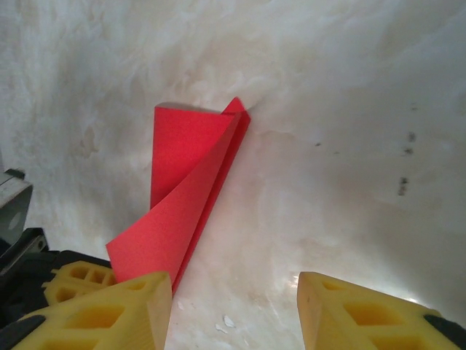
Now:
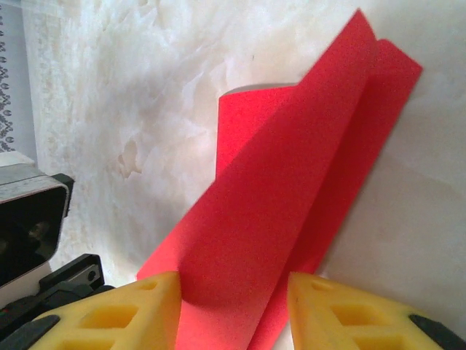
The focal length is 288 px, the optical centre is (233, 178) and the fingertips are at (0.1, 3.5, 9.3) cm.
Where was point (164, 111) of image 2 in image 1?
[112, 102]
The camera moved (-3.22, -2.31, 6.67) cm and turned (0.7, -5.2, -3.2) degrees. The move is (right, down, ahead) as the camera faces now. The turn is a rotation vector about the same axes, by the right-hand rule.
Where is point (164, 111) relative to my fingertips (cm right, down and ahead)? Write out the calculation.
Same point in image 1: (112, 102)
Lens distortion: small, but the shift is too small to rely on once the turn is undone
Estimated depth ≈ 17.2 cm
Right of the camera = (x - centre x) × depth / focal length = (164 - 233) × 17.2 / 288 = -4.1 cm
Down from the camera = (y - centre y) × depth / focal length = (111 - 178) × 17.2 / 288 = -4.0 cm
Offset = (right, down, depth) - fingertips = (-4.1, -4.0, 17.2) - (0.1, 3.5, 9.3) = (-4.2, -7.5, 7.9) cm
If I closed now, would that point be between the fingertips? no
